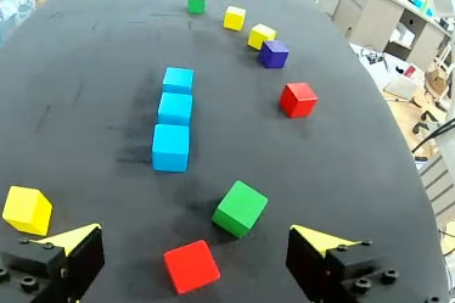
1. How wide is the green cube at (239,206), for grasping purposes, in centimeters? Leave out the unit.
3
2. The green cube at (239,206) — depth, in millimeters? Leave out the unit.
185
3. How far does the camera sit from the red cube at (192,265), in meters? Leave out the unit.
0.15
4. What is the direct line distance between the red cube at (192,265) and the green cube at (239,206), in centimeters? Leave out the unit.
6
